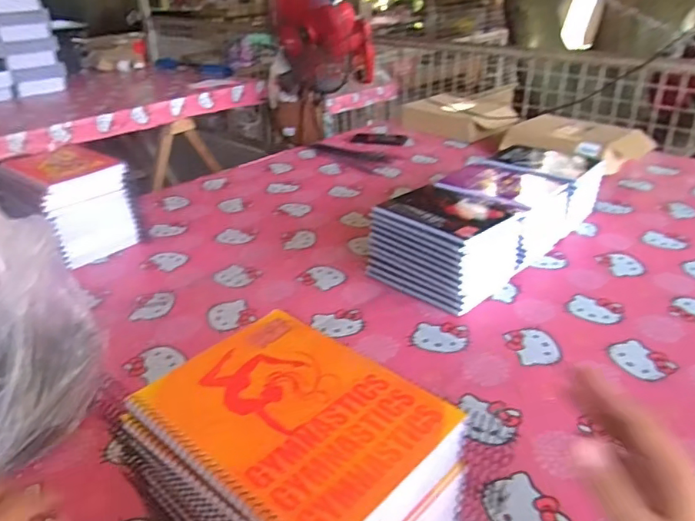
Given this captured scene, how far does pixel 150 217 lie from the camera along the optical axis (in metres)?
1.238

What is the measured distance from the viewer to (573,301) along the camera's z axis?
902 mm

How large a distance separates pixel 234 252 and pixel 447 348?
0.493 metres

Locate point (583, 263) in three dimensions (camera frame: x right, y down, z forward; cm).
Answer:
(43.8, 0.6, 101.8)

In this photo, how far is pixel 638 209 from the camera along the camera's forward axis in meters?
1.234

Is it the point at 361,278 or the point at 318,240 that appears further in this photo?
the point at 318,240

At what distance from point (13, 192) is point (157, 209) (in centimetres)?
29.2

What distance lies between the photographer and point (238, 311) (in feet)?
2.958

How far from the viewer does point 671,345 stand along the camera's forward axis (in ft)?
2.605

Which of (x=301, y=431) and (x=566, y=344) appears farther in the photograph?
(x=566, y=344)

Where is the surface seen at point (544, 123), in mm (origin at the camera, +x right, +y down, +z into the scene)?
(537, -373, 1496)

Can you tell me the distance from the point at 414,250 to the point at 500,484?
41.5 centimetres

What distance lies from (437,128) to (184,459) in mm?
1501

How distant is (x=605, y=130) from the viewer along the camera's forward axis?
148.2 cm

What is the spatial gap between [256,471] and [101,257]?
33.74 inches

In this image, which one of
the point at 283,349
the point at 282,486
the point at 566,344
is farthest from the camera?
the point at 566,344

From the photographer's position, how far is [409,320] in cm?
86.7

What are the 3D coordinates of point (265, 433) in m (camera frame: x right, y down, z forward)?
(-0.056, 0.118, 0.373)

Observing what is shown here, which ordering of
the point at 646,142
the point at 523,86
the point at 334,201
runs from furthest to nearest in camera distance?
the point at 523,86 > the point at 646,142 > the point at 334,201

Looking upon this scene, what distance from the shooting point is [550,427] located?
653 millimetres

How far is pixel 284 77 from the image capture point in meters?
2.568

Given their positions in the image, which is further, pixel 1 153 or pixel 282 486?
pixel 1 153

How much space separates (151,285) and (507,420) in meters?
0.653
